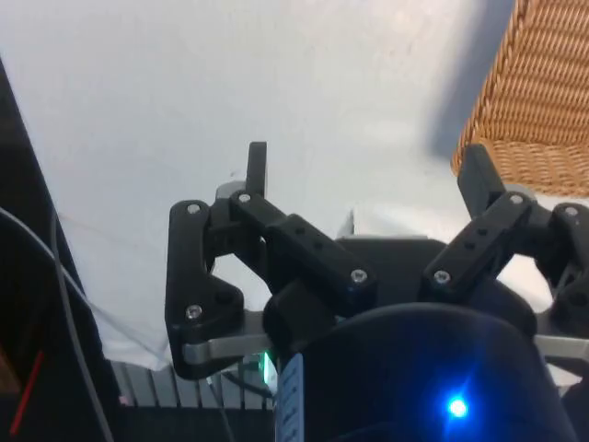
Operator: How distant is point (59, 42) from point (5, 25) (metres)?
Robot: approx. 0.050m
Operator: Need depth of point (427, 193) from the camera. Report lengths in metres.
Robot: approx. 0.682m
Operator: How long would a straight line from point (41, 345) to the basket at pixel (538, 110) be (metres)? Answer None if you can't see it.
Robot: approx. 1.012m
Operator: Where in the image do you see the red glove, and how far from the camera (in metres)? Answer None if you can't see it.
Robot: None
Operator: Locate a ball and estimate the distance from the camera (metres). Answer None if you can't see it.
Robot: None
